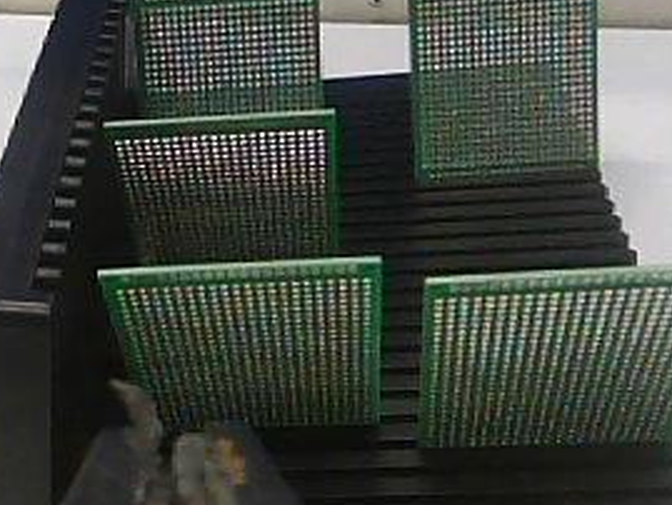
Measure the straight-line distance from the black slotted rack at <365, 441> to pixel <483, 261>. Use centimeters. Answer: 9.0 cm
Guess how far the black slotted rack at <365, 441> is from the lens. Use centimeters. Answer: 30.8 cm
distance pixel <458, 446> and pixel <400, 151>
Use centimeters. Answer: 15.2 cm
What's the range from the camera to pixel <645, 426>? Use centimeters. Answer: 30.5 cm
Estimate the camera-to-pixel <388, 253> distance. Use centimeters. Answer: 38.2 cm
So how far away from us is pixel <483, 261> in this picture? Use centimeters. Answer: 37.8 cm
